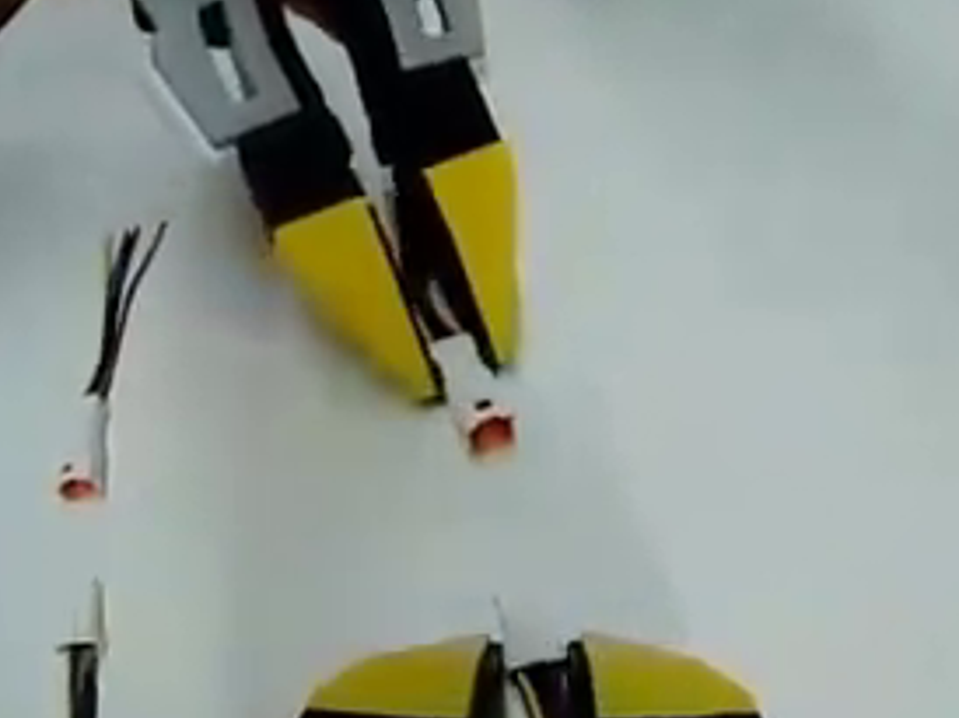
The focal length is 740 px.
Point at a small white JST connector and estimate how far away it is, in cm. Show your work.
Location: (477, 411)
Endpoints: (445, 342), (500, 451)
Apparent span = sqrt((500 - 445)**2 + (451 - 342)**2) = 122 px
Real span ~ 2.8 cm
Distance = focal length * real span / apparent span = 740 * 2.8 / 122 = 17.0 cm
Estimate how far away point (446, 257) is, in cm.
16.5
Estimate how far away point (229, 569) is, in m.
0.136
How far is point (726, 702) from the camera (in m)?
0.083
